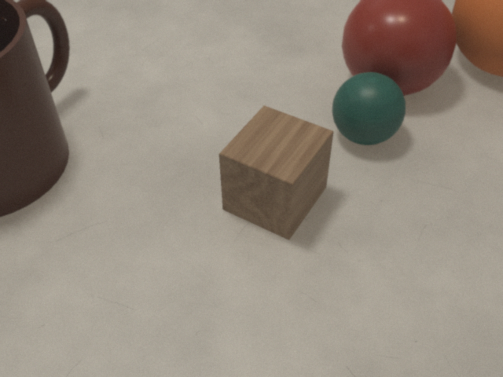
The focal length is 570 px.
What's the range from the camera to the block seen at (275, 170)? 10.6 inches
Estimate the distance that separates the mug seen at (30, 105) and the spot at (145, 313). 4.7 inches
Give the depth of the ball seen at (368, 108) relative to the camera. 12.4 inches
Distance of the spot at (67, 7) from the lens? 18.1 inches
